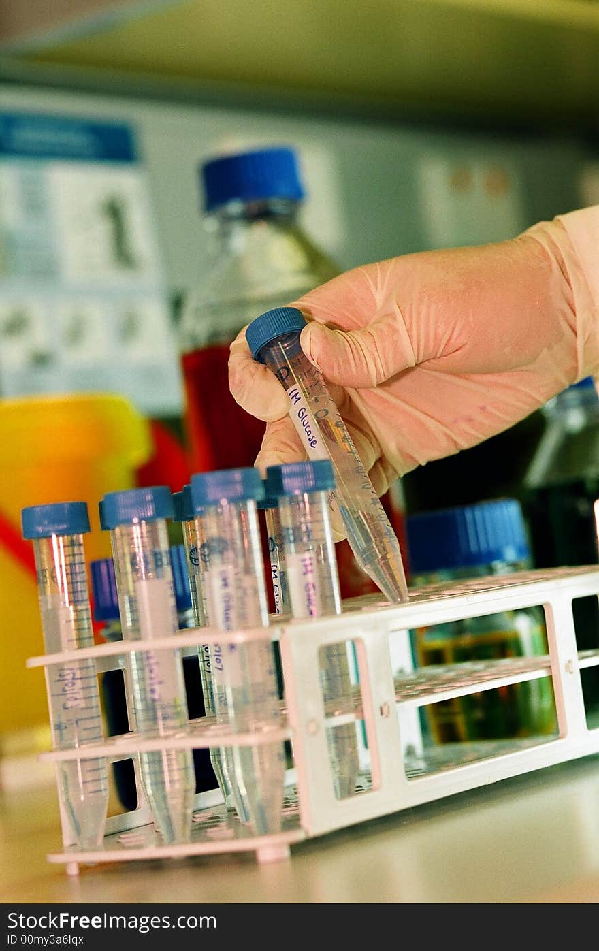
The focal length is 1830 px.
The distance between the camera and the blue bottle cap in background near (467, 536) comes out to 793 mm.
Going straight from the point at (502, 414) to the green bottle in background near (484, 634) covers 103 mm.
The depth at the clear plastic tube near (251, 657) is 607 mm.
The distance between the camera and the green bottle in background near (484, 634) comes out to 806 mm.
The blurred bottle with blue cap near (241, 289) is at a depth of 999 mm.
Between the point at (120, 443) and the point at (406, 111), the one that comes first in depth is the point at (120, 443).
